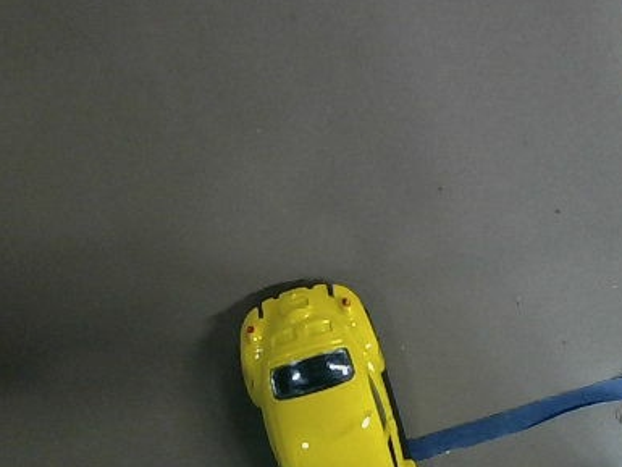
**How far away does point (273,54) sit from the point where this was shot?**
Point (273,54) lies at roughly 24.6 cm from the camera.

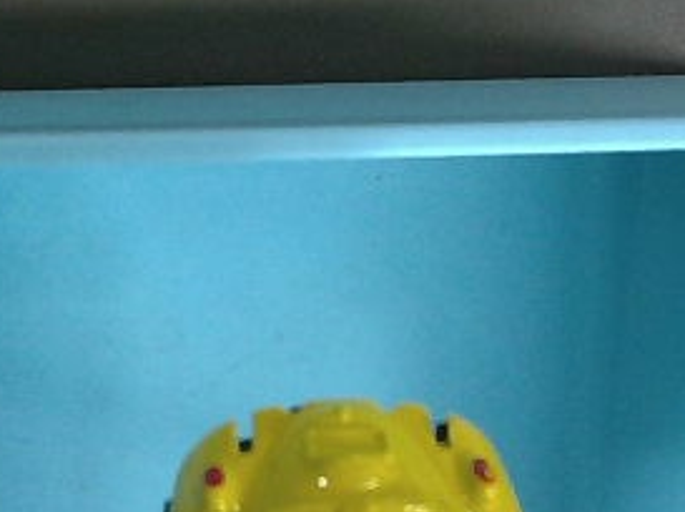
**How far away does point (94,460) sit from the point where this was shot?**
Point (94,460) lies at roughly 26.8 cm from the camera.

